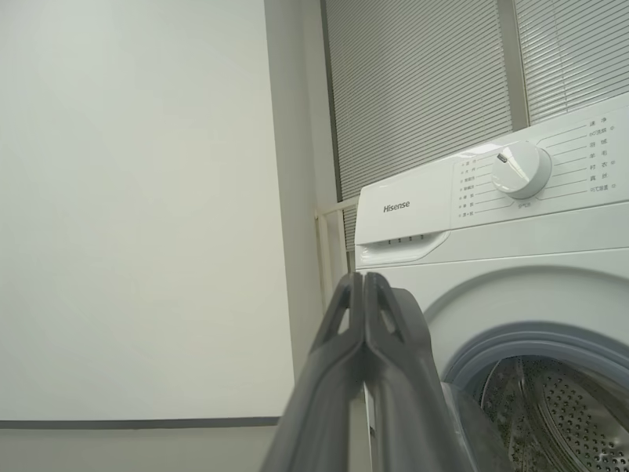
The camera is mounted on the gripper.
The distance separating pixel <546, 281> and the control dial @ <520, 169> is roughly 0.11 m.
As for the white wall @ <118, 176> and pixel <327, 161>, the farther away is pixel <327, 161>.
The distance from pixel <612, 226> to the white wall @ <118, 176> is 1.89 m.
